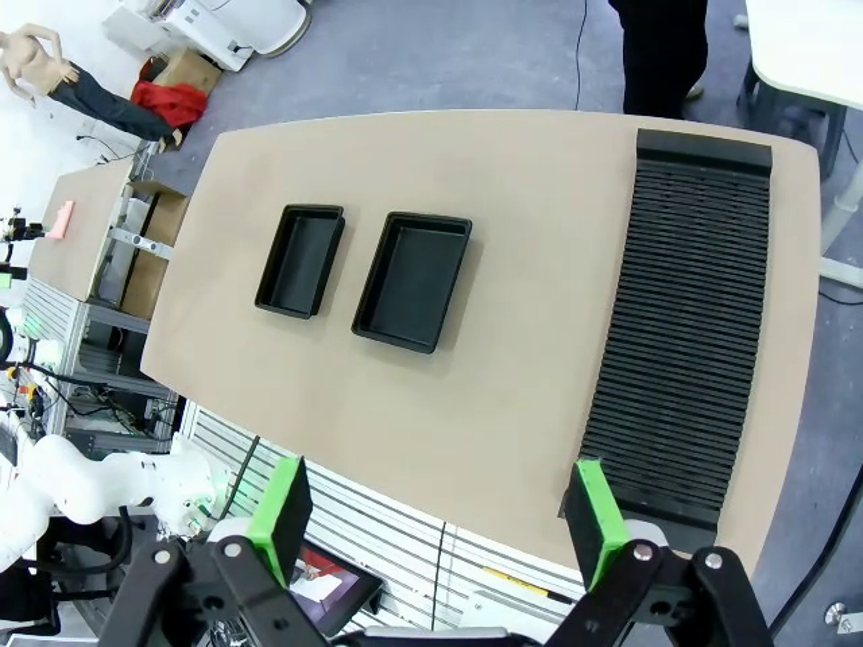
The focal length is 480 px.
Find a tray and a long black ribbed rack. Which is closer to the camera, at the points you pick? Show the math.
Tray: pixel (304, 248), depth ~ 80.4 cm
Long black ribbed rack: pixel (666, 418), depth ~ 48.5 cm
Compare the depths: 48.5 < 80.4
Closer: long black ribbed rack
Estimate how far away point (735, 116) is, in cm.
132.8
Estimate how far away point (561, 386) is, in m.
0.570
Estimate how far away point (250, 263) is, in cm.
86.2
